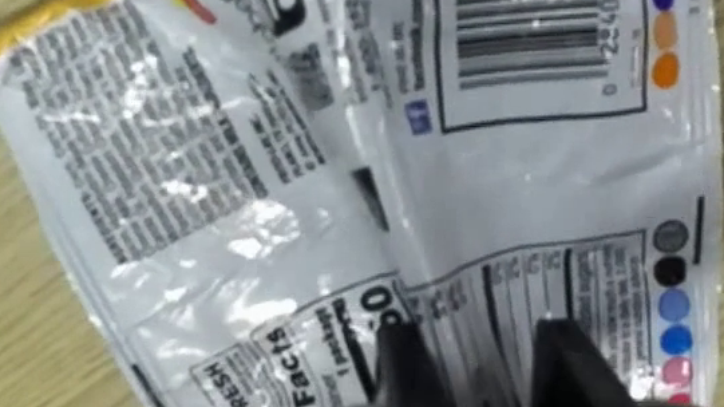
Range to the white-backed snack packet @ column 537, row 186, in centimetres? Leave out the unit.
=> 18
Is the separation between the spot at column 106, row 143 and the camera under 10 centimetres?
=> no
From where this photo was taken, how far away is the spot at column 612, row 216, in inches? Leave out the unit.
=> 7
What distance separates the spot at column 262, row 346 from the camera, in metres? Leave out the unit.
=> 0.18
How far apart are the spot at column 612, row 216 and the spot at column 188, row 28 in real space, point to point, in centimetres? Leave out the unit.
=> 8
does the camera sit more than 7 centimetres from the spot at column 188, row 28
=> yes
